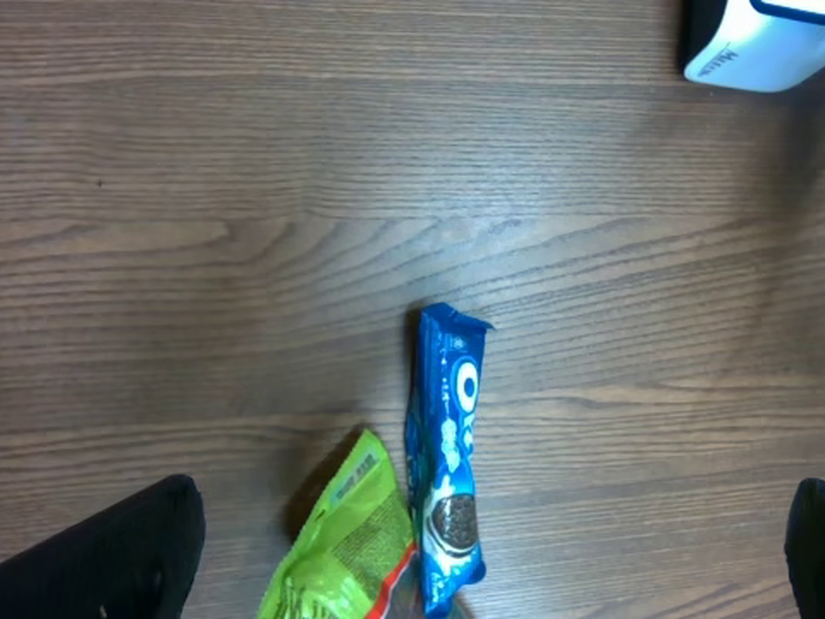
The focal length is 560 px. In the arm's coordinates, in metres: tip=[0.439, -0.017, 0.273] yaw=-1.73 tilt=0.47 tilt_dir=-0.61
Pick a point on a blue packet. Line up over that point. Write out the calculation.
Blue packet: at (449, 332)
Going straight down, the gripper lands at: (395, 345)
Offset right in the picture ≈ 0.029 m
Offset up in the picture ≈ 0.012 m
Picture right, in the arm's axes = (cos(yaw), sin(yaw)) = (cos(-1.73), sin(-1.73)) = (-0.159, -0.987)
Picture up, in the arm's axes = (-sin(yaw), cos(yaw)) = (0.987, -0.159)
Move = offset right * picture right + offset up * picture up = 0.029 * (-0.159, -0.987) + 0.012 * (0.987, -0.159) = (0.007, -0.031) m
Goal = tip + move = (0.439, -0.017) + (0.007, -0.031) = (0.446, -0.048) m
Distance to move = sqrt(0.007^2 + (-0.031)^2) = 0.032 m
Lined up before the move (within 0.02 m)? 0.032 >= 0.02, so no
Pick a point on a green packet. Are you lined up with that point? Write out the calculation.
Green packet: at (342, 578)
Going straight down, the gripper lands at: (395, 345)
Offset right in the picture ≈ -0.031 m
Offset up in the picture ≈ -0.120 m
Picture right, in the arm's axes = (cos(yaw), sin(yaw)) = (cos(-1.73), sin(-1.73)) = (-0.159, -0.987)
Picture up, in the arm's axes = (-sin(yaw), cos(yaw)) = (0.987, -0.159)
Move = offset right * picture right + offset up * picture up = -0.031 * (-0.159, -0.987) + (-0.120) * (0.987, -0.159) = (-0.114, 0.050) m
Goal = tip + move = (0.439, -0.017) + (-0.114, 0.050) = (0.325, 0.033) m
Distance to move = sqrt((-0.114)^2 + 0.050^2) = 0.124 m
Lined up (within 0.02 m)? 0.124 >= 0.02, so no
